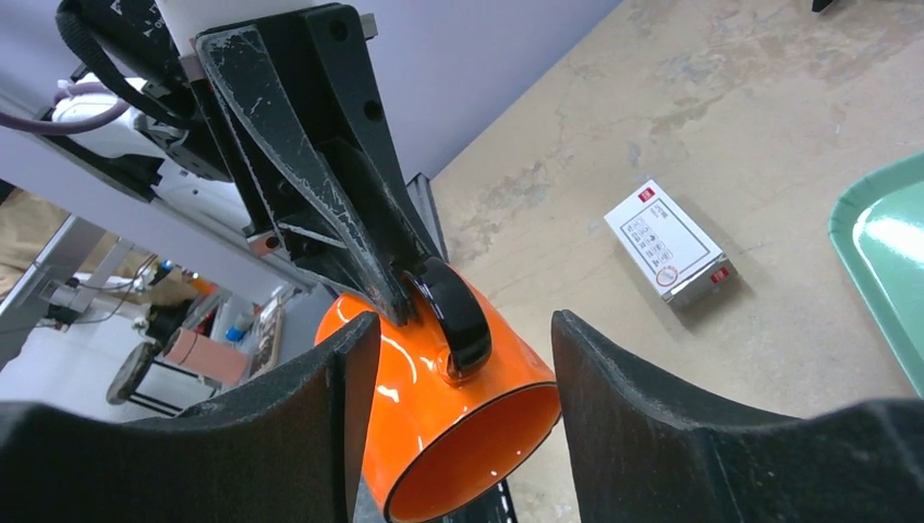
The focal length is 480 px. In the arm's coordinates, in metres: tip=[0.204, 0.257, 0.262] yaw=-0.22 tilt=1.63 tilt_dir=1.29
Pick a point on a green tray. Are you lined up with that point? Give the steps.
Green tray: pixel (877, 215)
Spot straight below the gripper: (465, 317)
Error right in the picture ≈ 0.149 m
Error up in the picture ≈ 0.148 m
Picture right, in the arm's axes = (cos(yaw), sin(yaw)) = (cos(-0.22), sin(-0.22)) = (0.976, -0.218)
Picture up, in the arm's axes = (-sin(yaw), cos(yaw)) = (0.218, 0.976)
Move = error right * picture right + error up * picture up = 0.149 * (0.976, -0.218) + 0.148 * (0.218, 0.976) = (0.178, 0.112) m
New position = tip + move = (0.204, 0.257) + (0.178, 0.112) = (0.382, 0.369) m
Length of the move = sqrt(0.178^2 + 0.112^2) = 0.210 m
Lined up (within 0.02 m)? 0.210 >= 0.02, so no
